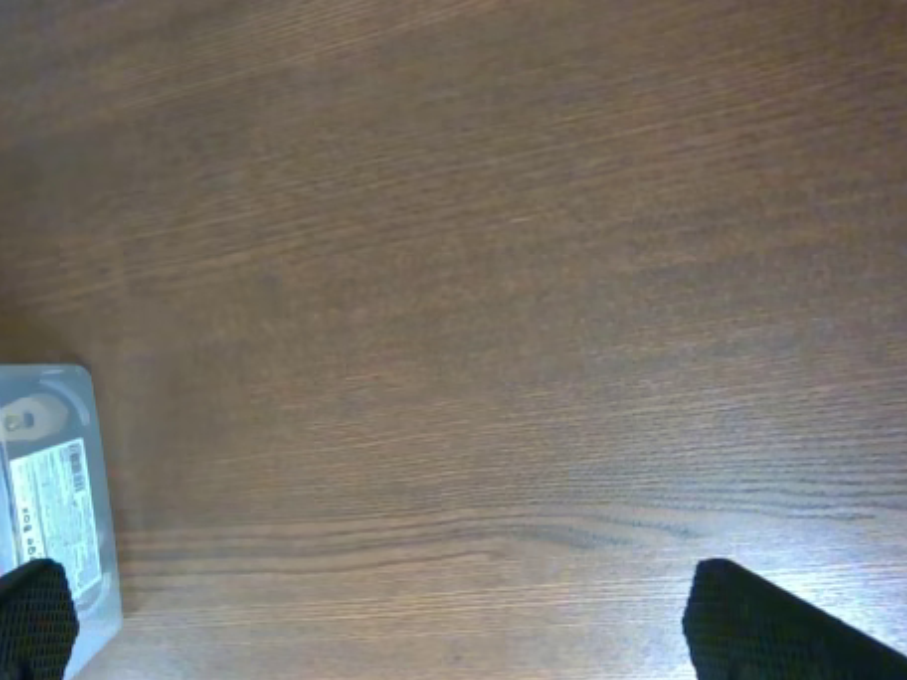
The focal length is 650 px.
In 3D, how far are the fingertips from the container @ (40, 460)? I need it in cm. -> 27.6 cm
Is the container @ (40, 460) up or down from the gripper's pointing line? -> down
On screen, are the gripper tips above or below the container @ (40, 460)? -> below
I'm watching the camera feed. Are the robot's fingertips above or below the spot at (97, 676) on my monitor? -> above
